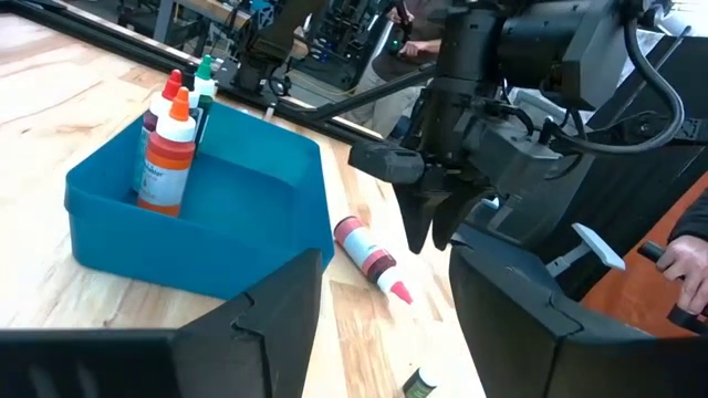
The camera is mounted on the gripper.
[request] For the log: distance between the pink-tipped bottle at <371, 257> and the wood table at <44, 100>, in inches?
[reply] About 16.0 inches
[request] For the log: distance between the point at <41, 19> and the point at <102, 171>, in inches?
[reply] About 20.2 inches
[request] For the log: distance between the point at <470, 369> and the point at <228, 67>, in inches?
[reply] About 27.7 inches
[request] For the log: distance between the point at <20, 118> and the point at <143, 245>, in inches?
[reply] About 9.7 inches
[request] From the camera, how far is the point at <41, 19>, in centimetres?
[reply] About 56.9 centimetres
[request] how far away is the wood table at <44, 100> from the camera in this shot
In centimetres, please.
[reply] About 40.0 centimetres
